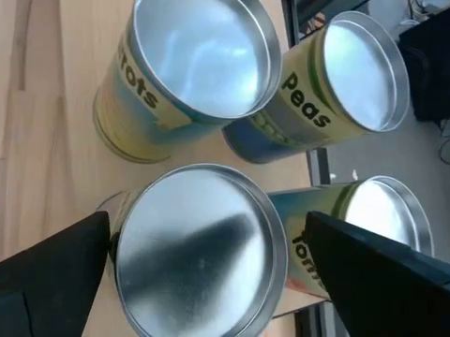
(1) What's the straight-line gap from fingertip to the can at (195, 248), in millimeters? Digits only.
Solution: 12
